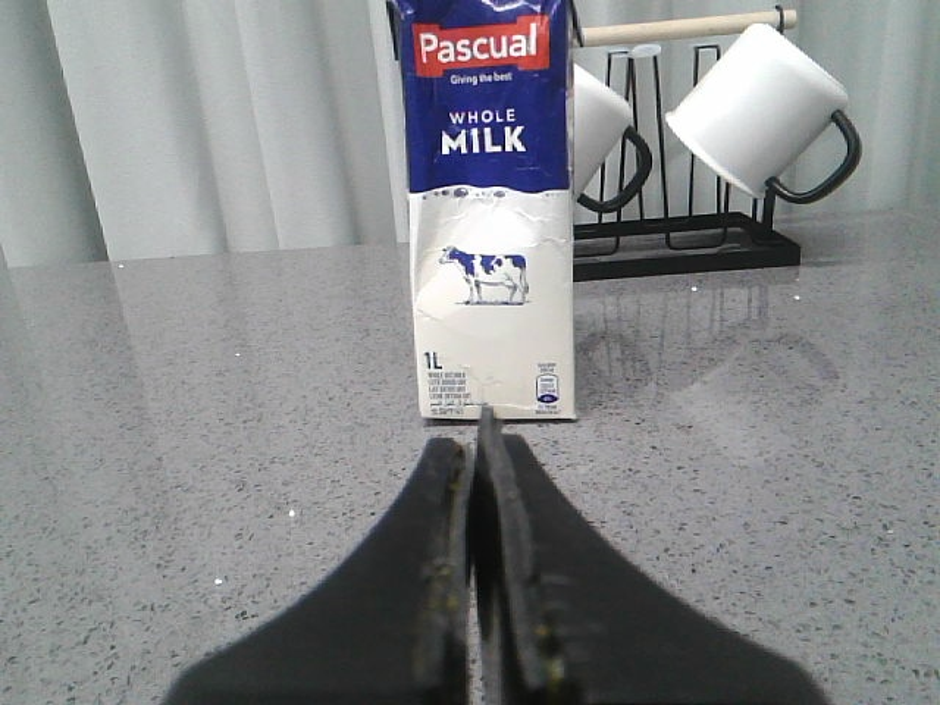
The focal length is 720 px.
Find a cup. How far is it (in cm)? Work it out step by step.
Pixel: (765, 102)
Opposite edges: (712, 67), (838, 184)
Size in the image = sqrt((838 - 712)^2 + (184 - 67)^2) = 172 px
True size: about 11.8 cm
Depth = focal length * true size / size in the image = 720 * 11.8 / 172 = 49.4 cm
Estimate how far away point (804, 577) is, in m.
0.238
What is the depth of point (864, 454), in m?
0.304
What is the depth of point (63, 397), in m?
0.422
